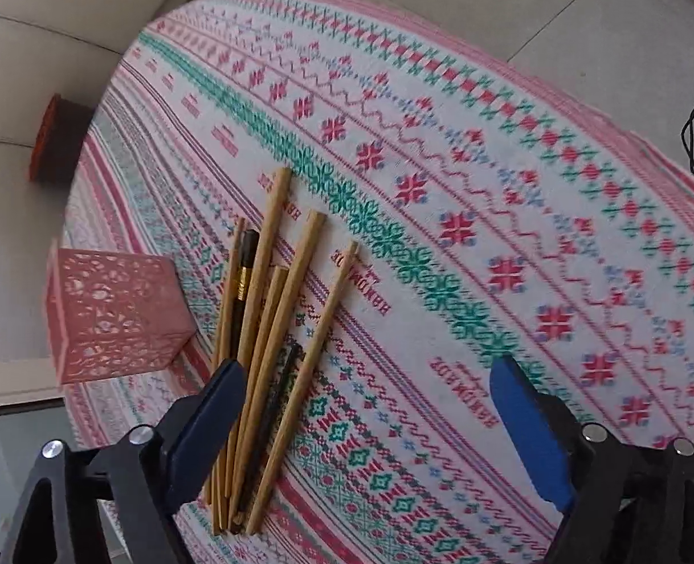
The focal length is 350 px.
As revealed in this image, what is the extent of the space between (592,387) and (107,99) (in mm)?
576

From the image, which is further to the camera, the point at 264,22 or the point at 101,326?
the point at 264,22

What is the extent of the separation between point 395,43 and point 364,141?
62 mm

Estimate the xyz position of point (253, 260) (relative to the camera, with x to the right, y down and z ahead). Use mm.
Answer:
(-57, -13, 206)

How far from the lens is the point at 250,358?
0.691ft

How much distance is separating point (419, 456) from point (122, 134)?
1.419 feet

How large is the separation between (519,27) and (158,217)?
50.0 cm

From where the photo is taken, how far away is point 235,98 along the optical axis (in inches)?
8.81

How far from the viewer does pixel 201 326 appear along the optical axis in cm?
24.0

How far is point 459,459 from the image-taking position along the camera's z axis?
0.148m

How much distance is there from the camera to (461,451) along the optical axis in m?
0.147

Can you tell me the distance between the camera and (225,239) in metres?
0.224

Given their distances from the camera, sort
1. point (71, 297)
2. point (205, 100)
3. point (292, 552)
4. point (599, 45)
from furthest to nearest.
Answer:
1. point (599, 45)
2. point (205, 100)
3. point (292, 552)
4. point (71, 297)

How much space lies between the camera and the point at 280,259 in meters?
0.201

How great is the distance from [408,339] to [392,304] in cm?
1.8

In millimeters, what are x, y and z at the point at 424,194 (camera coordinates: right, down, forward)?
(35, -40, 155)

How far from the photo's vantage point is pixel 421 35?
0.155 m

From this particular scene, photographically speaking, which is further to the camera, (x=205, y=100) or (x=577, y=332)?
(x=205, y=100)

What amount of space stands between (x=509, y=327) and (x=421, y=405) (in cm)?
5.6

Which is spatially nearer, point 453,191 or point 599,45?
point 453,191

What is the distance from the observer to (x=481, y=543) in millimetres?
139

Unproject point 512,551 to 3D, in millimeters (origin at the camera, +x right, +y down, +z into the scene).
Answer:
(85, 147, 131)

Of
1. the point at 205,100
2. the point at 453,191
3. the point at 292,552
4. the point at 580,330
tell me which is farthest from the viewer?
the point at 205,100
